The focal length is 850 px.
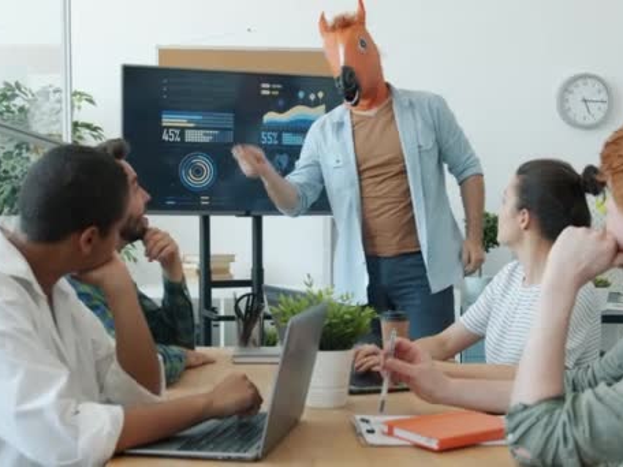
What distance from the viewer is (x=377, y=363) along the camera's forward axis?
5.45ft

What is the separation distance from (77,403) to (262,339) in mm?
993

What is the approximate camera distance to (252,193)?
3.50 m

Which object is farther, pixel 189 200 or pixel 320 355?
pixel 189 200

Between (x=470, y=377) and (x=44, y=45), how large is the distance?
3197mm

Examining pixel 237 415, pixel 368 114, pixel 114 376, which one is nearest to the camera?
pixel 237 415

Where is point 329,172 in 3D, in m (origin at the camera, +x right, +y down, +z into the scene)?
(0.06, -0.21, 2.90)

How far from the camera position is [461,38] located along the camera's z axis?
5.42m

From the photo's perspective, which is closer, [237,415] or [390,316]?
[237,415]

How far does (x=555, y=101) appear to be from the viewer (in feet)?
17.8

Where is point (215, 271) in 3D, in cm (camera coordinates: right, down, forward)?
(-54, 21, 483)

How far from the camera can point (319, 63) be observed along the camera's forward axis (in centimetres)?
537

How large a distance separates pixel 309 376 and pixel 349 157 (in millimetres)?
1501

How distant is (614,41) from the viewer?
17.8 feet

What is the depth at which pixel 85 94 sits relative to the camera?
524cm

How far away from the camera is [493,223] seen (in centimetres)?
484

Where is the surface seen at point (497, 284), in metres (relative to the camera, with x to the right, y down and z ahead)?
(0.46, 0.13, 2.11)

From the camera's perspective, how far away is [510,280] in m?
2.08

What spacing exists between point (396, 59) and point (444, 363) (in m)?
3.90

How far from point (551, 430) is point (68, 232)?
2.59 feet

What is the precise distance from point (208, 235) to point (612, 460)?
2.67 metres

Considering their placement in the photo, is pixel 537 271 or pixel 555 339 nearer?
pixel 555 339

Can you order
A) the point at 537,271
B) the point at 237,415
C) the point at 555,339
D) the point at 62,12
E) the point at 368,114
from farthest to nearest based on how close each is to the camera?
the point at 62,12 → the point at 368,114 → the point at 537,271 → the point at 237,415 → the point at 555,339
